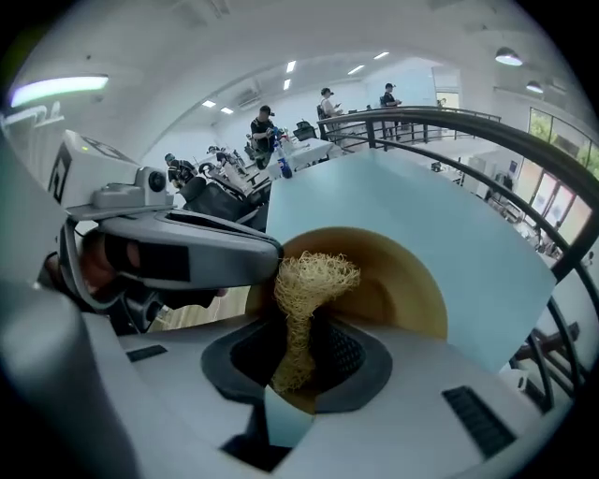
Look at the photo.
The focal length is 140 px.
Input: How far are pixel 186,321 and pixel 254,276 from each other? Answer in m.
Output: Roughly 2.093m.
Input: camera to pixel 186,321 longer than camera to pixel 254,276? Return a boolean.
Output: true
Input: Depth check: which is nearer the camera, pixel 304,338 or pixel 299,127?
Output: It's pixel 304,338.
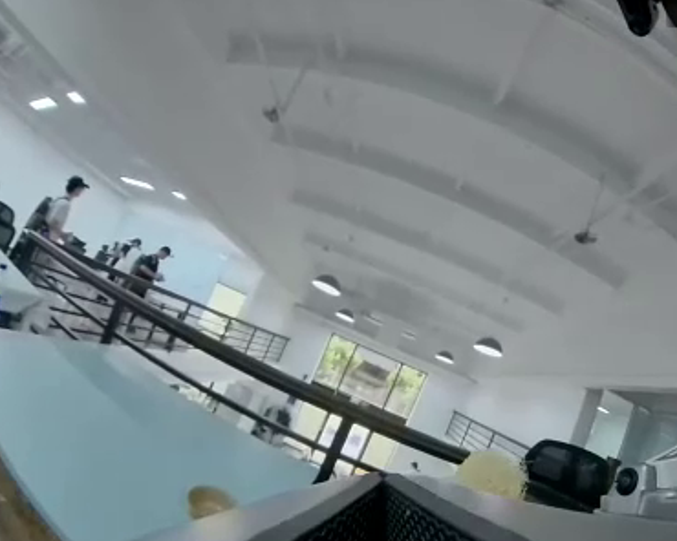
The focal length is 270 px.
Input: How far are pixel 496,260 and the bowl @ 211,499 from each other? Answer in m.
Output: Roughly 4.661m.
Input: camera to the bowl @ 211,499 longer than camera to pixel 200,198? Return a boolean.
Output: false
Input: Depth check: which is nearer the camera, pixel 564,214 or pixel 319,256?
Output: It's pixel 564,214.
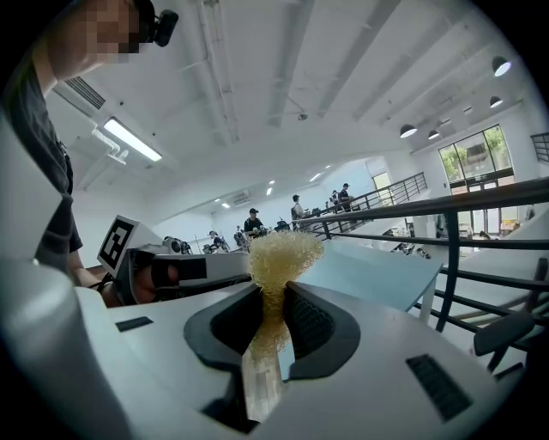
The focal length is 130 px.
Input: How far are pixel 218,162 and the scrubber @ 284,253 from each other? Answer in m.
Output: Roughly 3.616m.
Input: camera to the scrubber @ 284,253 longer than camera to pixel 279,110? Return a boolean.
Output: false
